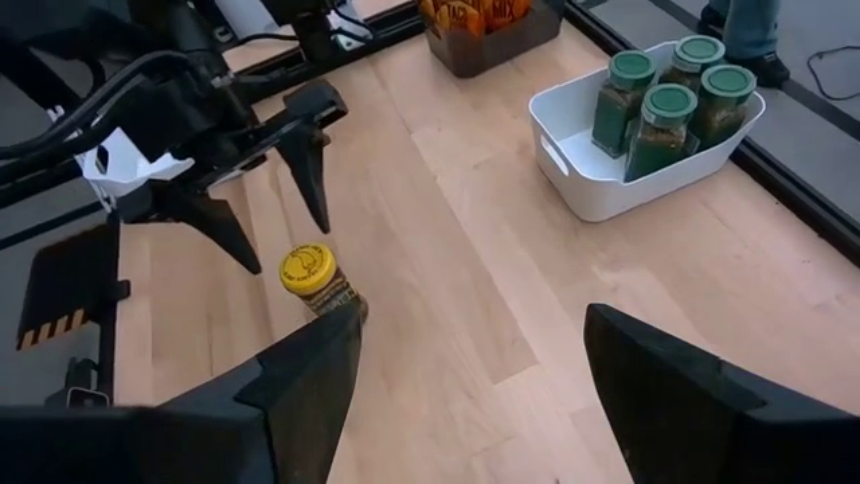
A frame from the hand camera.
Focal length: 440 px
Packing a shelf left to right in the order shown in the photo, does the yellow-lidded spice jar go in before or after the lid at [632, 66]?
Options: before | after
before
To stop the lid from being pushed sideways into the yellow-lidded spice jar, which side of the lid should a stopper go on, right or left, as the camera sees it?
Options: right | left
left
